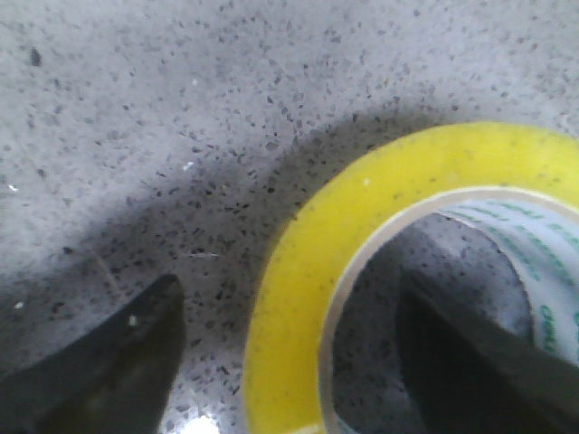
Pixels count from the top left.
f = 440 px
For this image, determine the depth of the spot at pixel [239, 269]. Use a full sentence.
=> Measured from the camera, the spot at pixel [239, 269] is 14.1 centimeters away.
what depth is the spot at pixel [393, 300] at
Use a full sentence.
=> Relative to the camera, the spot at pixel [393, 300] sits at a depth of 14.4 centimeters.
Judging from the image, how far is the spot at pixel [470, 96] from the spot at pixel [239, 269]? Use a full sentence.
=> Measured point to point, the spot at pixel [470, 96] and the spot at pixel [239, 269] are 9.7 centimeters apart.
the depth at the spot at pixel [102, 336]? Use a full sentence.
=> The spot at pixel [102, 336] appears at a camera distance of 8.0 centimeters.
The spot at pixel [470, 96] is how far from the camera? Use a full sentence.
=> The camera is separated from the spot at pixel [470, 96] by 15.3 centimeters.
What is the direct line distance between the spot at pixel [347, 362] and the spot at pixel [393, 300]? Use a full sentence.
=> The segment joining the spot at pixel [347, 362] and the spot at pixel [393, 300] has a length of 2.4 centimeters.
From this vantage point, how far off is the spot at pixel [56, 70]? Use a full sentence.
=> The estimated depth of the spot at pixel [56, 70] from the camera is 14.2 centimeters.
